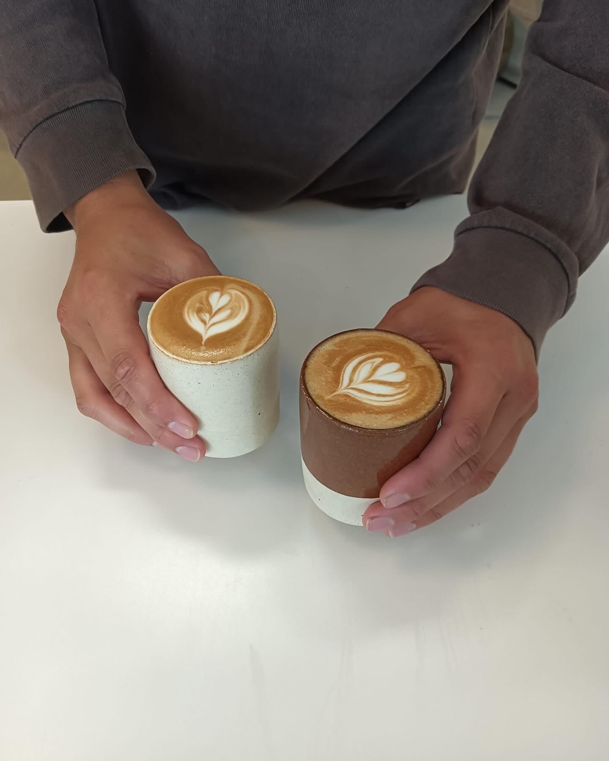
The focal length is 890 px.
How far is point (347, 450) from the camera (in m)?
0.48
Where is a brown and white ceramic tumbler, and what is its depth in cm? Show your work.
Position in the image: (364, 416)
Endpoints: (329, 513), (394, 334)
Apparent size = √((394 − 329)² + (513 − 334)²) = 190 px
True size ≈ 10.5 cm
Depth = focal length × true size / apparent size = 890 × 10.5 / 190 = 49.2 cm
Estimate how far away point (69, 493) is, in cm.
56.5
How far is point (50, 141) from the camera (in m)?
0.60
